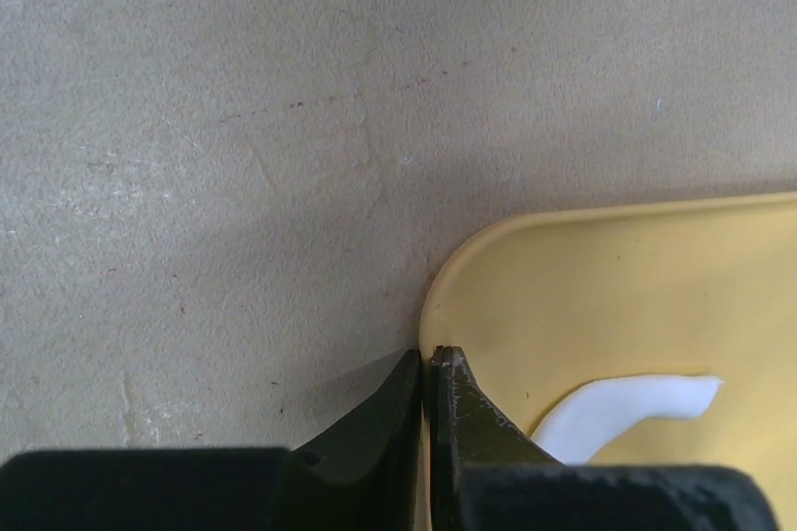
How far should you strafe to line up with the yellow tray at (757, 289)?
From here, 11.9 cm to the right.

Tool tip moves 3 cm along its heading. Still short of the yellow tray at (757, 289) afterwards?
Yes.

